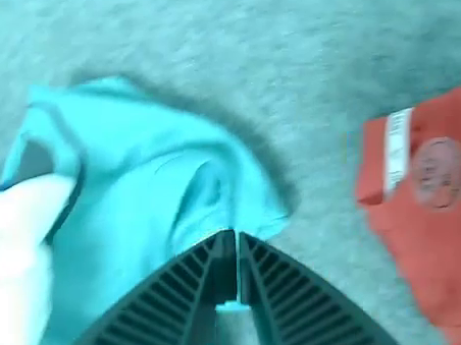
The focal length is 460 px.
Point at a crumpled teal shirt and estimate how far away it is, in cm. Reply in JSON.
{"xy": [133, 195], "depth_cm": 23.9}
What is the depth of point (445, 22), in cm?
26.2
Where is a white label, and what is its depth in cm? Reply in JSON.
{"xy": [399, 152], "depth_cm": 23.9}
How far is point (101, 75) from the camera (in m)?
0.309
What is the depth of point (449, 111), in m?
0.242
